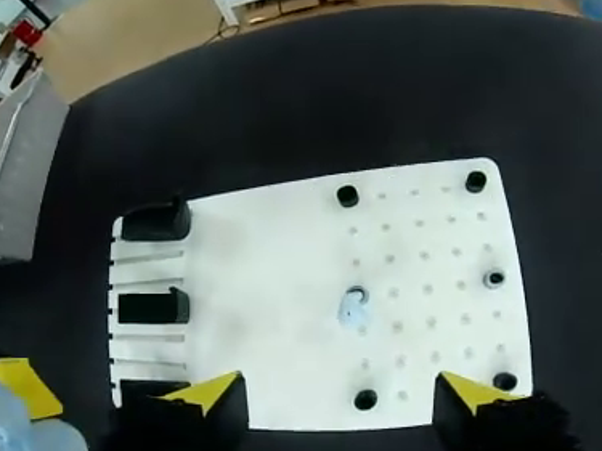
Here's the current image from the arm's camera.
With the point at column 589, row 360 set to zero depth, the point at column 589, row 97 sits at 49 millimeters.
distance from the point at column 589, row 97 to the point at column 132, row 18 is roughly 2656 millimeters
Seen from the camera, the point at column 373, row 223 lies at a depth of 203 millimeters.
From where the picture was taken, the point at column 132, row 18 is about 1895 millimeters away.
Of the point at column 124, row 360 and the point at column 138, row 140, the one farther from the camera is the point at column 138, row 140.
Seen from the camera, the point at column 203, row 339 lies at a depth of 211 millimeters.
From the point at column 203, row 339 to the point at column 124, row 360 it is 80 millimeters.
